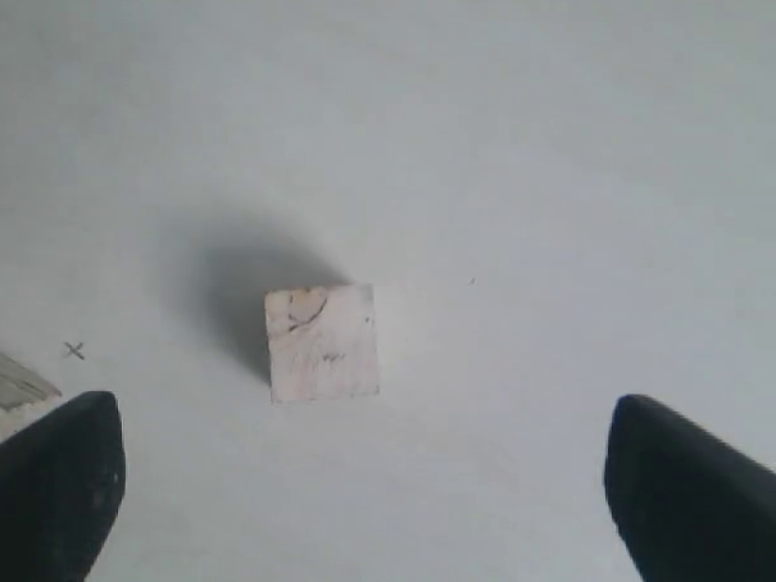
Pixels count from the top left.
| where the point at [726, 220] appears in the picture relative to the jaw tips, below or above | Above. |
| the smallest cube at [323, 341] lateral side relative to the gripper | Left. |
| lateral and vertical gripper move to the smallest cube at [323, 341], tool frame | Left 1 cm, down 3 cm. |
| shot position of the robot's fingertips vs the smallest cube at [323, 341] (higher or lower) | Lower. |
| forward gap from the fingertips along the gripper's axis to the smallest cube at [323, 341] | 10 cm. |
